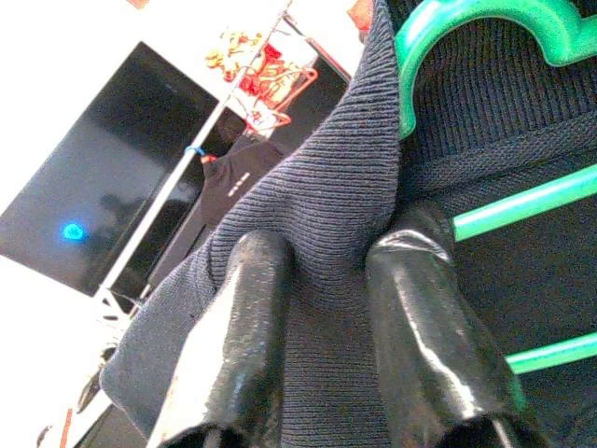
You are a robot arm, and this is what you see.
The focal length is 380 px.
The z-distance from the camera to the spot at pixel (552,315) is 10.5 cm.
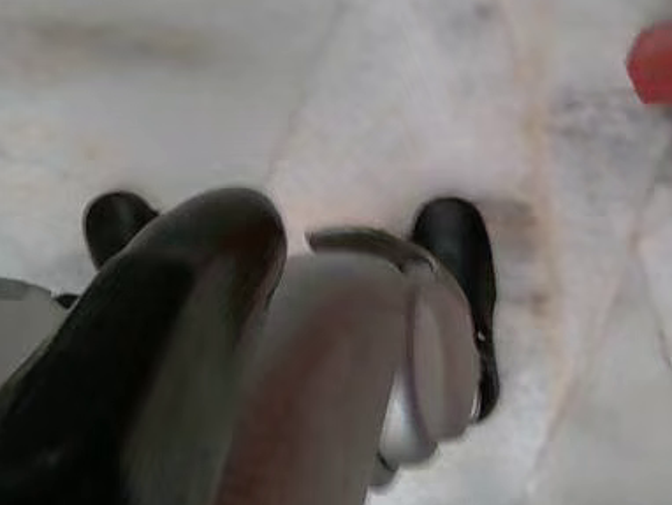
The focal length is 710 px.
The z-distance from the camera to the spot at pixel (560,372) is 61.0 cm.
